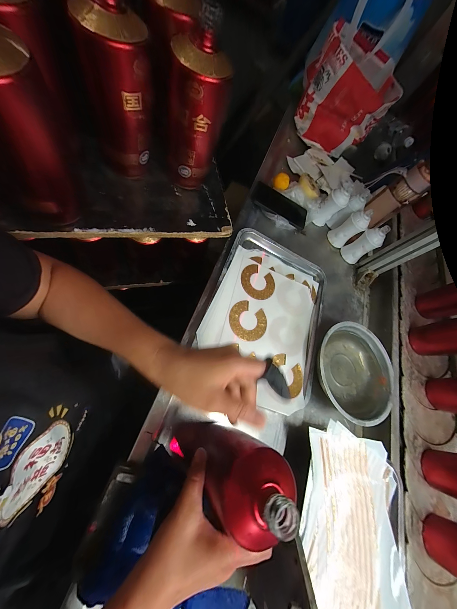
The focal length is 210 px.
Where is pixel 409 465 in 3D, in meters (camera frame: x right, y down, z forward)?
(0.372, 0.332, 0.439)

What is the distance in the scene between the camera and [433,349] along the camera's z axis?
53.2cm

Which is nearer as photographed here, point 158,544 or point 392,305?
point 158,544

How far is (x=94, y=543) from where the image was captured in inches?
10.07

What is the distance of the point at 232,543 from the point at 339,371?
379 millimetres

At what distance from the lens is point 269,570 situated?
283 millimetres

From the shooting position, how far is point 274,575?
27.5 cm

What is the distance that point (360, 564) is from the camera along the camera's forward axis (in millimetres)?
331

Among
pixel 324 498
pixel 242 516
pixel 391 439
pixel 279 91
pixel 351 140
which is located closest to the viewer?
pixel 242 516

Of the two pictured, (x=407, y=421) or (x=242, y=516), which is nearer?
(x=242, y=516)

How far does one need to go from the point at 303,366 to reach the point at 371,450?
0.595ft

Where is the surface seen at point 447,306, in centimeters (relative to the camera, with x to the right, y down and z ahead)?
(58.9, 0.5, 57.3)

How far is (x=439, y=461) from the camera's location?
440mm

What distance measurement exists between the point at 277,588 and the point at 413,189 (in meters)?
0.775

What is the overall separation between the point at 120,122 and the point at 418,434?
819mm

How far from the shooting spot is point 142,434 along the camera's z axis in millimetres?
320

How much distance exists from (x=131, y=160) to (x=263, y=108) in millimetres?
991

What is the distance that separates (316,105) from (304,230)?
439mm

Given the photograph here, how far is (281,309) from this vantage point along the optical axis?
47.8 cm

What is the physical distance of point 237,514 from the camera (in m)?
0.199

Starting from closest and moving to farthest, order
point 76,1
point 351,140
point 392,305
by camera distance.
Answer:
point 76,1
point 392,305
point 351,140

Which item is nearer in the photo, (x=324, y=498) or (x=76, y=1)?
(x=76, y=1)

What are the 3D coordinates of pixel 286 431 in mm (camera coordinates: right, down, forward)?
(109, 240, 403)
